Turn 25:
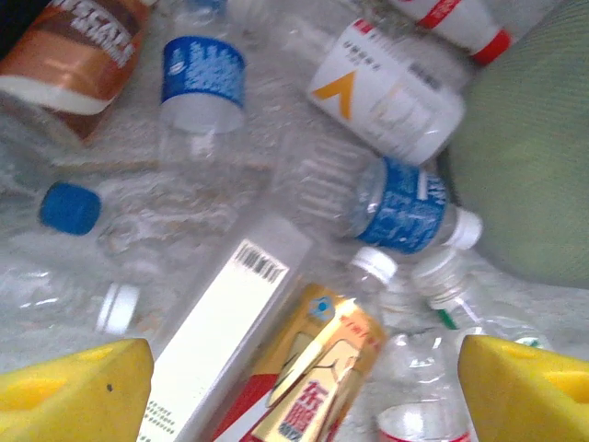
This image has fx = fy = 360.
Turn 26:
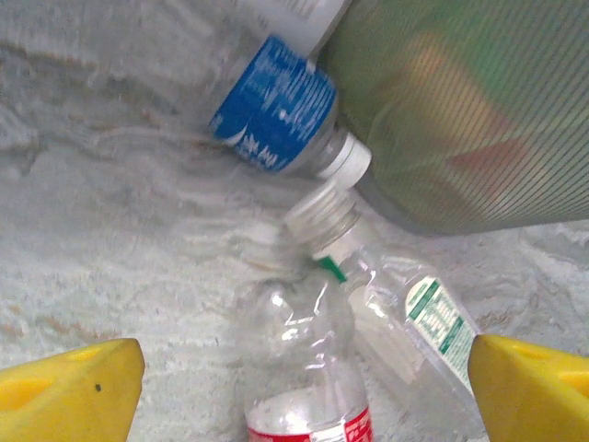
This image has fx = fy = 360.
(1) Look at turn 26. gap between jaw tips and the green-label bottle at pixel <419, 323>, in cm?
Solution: 11.9
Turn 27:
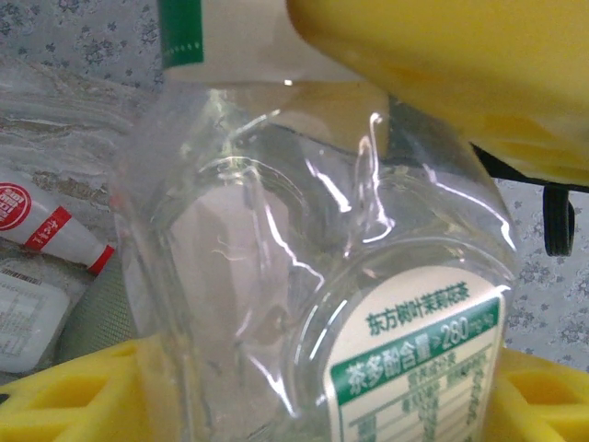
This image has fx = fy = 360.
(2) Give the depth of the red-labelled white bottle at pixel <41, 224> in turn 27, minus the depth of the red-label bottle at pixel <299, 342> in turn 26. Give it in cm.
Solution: 15.7
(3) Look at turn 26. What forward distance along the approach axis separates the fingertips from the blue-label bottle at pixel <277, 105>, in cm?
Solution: 11.2
